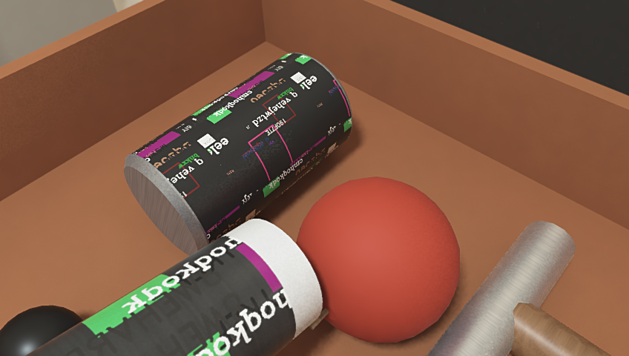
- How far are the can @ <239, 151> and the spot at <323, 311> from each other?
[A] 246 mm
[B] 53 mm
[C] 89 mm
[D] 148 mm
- [C] 89 mm
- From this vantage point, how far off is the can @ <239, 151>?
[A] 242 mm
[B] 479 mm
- [A] 242 mm
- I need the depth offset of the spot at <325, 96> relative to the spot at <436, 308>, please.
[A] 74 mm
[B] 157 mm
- [A] 74 mm
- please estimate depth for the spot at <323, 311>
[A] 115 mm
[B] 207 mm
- [B] 207 mm
